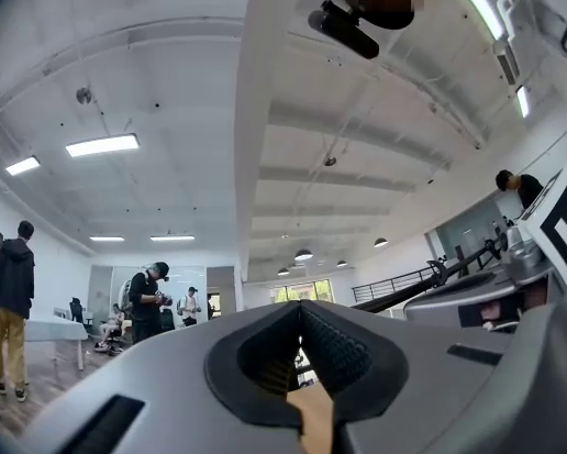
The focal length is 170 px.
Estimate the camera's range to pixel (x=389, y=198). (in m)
5.11 m
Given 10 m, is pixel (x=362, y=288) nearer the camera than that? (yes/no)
yes
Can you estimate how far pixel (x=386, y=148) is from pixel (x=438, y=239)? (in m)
4.47 m
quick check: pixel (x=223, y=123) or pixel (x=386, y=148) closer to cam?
pixel (x=223, y=123)
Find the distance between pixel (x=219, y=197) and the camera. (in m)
4.08 m
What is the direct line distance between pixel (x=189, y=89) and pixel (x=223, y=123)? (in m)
0.73 m
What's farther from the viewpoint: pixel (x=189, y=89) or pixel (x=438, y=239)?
pixel (x=438, y=239)
